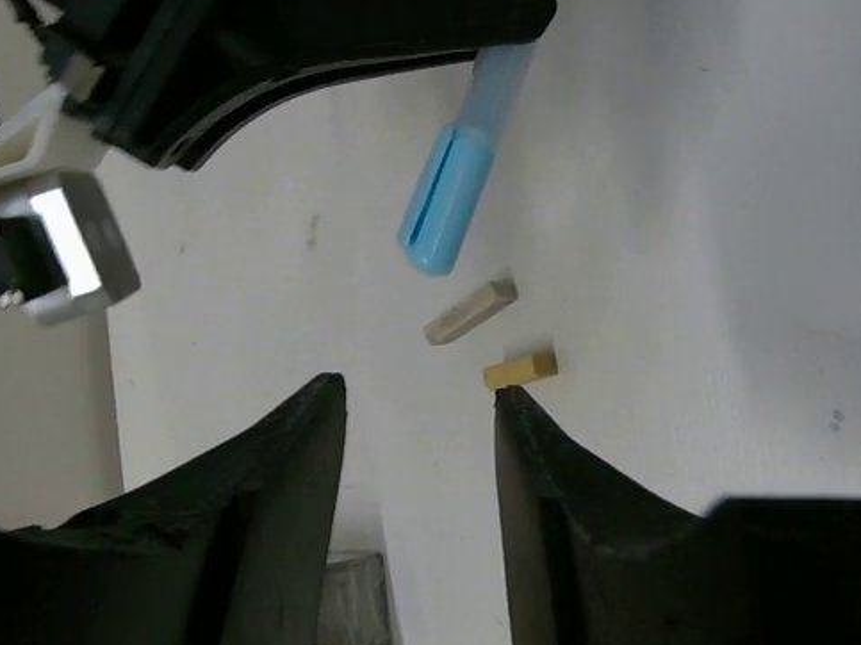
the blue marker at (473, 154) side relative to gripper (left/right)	right
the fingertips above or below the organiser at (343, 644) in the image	above
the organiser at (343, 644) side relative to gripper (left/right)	left
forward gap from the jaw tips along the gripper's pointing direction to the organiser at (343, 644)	0.030 m
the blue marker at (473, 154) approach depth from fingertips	0.084 m
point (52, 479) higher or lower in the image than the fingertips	lower
